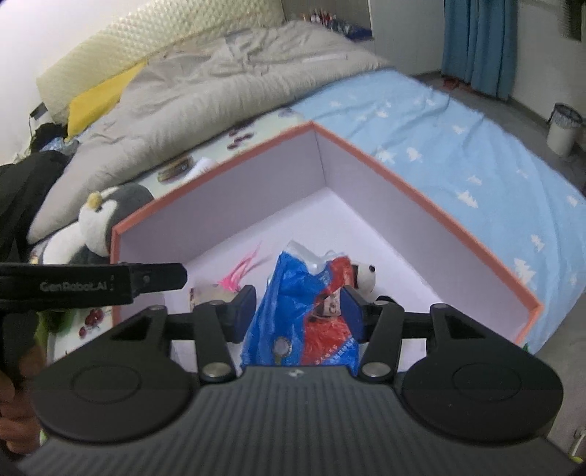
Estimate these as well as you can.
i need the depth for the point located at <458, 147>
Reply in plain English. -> Around 436 millimetres.
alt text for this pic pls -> A black gripper held over an open box with a few items inside, resting on a bed.
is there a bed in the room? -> Yes, there is.
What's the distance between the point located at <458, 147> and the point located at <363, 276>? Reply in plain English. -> Straight line: 364 millimetres.
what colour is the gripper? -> Black
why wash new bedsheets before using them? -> Washing removes leftover dust and manufacturing chemicals and makes the fabric softer.
